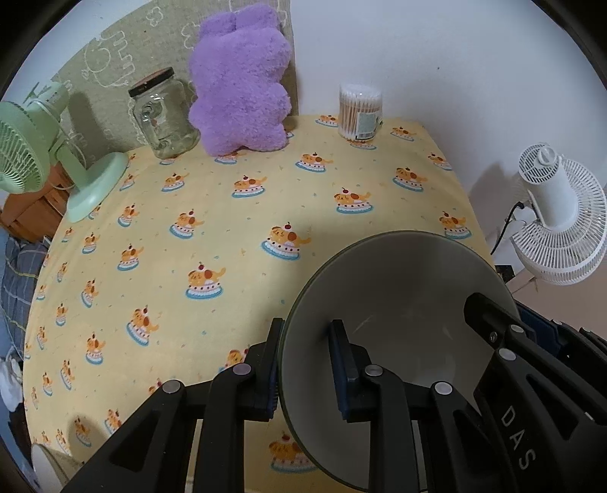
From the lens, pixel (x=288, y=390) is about 0.083 meters away.
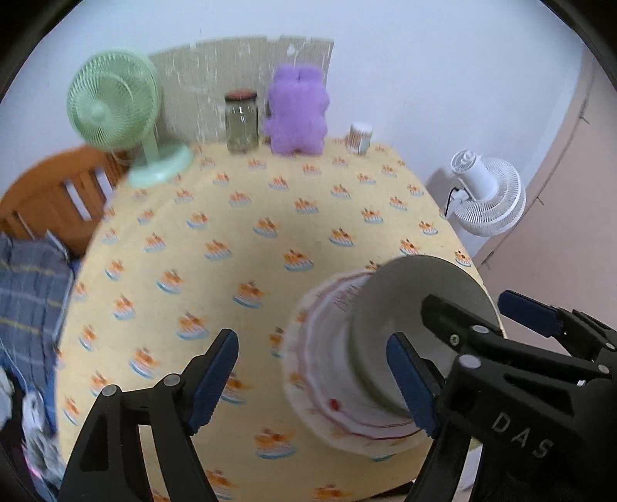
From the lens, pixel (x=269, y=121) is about 0.445 meters away.
